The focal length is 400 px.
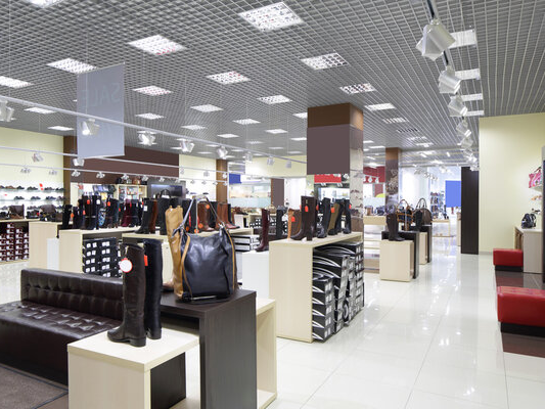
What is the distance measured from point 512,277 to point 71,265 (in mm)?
7746

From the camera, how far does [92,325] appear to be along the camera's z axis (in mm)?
3065

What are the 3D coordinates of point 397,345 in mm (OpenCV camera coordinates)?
(1270, 1433, 4153)

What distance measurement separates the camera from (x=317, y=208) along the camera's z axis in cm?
527

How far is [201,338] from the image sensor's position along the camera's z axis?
211 centimetres

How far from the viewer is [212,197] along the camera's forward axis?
19684 mm

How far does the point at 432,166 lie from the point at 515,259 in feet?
49.6

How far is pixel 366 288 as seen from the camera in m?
6.93

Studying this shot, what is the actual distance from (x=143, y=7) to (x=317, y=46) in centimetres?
243

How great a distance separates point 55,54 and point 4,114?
141 centimetres

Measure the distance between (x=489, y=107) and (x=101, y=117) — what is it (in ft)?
28.3

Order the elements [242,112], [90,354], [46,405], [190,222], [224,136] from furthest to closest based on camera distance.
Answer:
[224,136]
[242,112]
[190,222]
[46,405]
[90,354]

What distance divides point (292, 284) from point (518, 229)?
7372mm

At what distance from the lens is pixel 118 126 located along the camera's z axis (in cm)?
555

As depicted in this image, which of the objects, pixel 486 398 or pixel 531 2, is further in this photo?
pixel 531 2

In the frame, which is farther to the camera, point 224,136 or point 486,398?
point 224,136

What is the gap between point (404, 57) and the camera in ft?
20.7

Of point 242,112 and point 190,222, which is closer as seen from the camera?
point 190,222

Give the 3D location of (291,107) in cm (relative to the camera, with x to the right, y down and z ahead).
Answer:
(45, -228, 954)

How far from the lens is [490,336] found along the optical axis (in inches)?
174

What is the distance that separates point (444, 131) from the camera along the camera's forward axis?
13.0 m

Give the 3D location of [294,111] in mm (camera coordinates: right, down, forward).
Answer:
(551, -2281, 9977)

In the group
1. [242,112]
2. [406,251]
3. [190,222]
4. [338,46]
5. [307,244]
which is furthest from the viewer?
[242,112]
